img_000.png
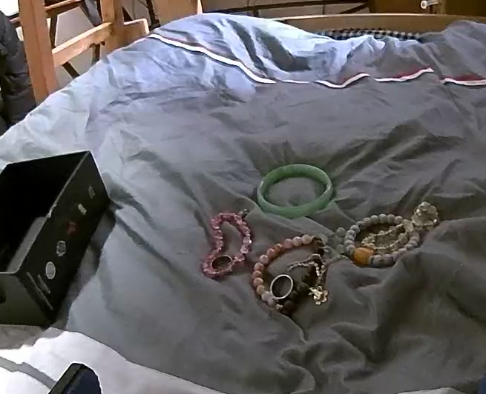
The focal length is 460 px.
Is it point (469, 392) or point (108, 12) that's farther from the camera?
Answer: point (108, 12)
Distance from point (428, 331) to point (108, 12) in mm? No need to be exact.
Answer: 1001 mm
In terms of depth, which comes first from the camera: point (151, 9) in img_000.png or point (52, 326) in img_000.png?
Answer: point (52, 326) in img_000.png
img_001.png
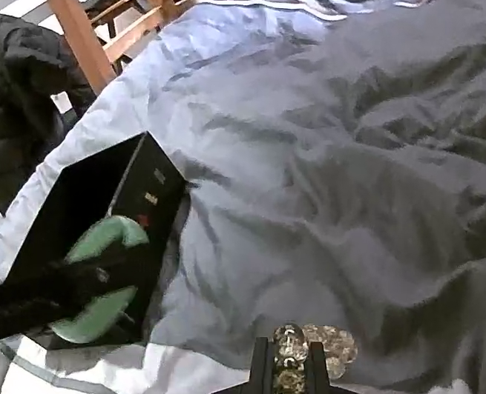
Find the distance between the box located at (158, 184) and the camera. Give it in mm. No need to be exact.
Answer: 404 mm
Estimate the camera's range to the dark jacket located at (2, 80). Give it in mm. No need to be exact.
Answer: 1293 mm
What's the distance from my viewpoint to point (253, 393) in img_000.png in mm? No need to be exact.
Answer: 276 mm
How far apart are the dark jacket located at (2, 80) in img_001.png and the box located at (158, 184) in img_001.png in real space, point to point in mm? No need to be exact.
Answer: 1188 mm
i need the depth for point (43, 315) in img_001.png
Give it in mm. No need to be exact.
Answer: 148 mm
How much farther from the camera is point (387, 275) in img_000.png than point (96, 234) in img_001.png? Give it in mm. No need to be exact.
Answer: 73 mm
